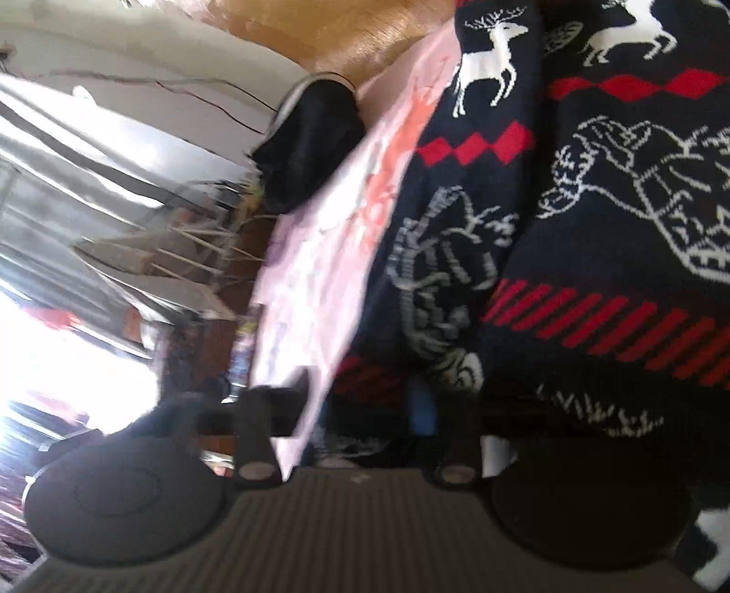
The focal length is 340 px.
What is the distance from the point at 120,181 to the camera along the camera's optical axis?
72.4 centimetres

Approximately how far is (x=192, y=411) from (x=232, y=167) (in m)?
0.673

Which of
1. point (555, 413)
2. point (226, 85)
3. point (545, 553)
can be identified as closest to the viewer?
point (545, 553)

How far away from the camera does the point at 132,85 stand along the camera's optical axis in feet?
1.517

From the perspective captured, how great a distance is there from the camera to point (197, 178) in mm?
679

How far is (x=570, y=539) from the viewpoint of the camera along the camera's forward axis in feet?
0.127

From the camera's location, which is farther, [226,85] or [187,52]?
[226,85]

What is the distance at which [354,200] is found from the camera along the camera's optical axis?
35.8 cm

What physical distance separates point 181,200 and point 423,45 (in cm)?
73.3

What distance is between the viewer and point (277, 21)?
339 millimetres

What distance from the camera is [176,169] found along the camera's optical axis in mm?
648

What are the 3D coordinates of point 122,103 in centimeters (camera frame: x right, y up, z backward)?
(-50.3, 41.2, -46.0)

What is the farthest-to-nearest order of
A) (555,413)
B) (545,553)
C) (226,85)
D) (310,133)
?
1. (226,85)
2. (310,133)
3. (555,413)
4. (545,553)

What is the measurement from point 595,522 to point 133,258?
0.845 m

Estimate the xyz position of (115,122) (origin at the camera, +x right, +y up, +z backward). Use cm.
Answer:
(-52.8, 38.0, -47.8)

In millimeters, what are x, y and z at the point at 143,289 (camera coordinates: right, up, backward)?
(-492, 34, -619)

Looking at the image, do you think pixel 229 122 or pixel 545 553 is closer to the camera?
pixel 545 553

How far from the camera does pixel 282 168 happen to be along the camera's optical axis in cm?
41.0

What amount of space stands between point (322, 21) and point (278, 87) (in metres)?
0.206

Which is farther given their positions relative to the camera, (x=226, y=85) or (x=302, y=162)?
(x=226, y=85)

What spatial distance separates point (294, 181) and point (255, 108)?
0.320 m

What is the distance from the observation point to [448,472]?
5.9 centimetres

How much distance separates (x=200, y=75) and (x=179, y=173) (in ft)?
0.861
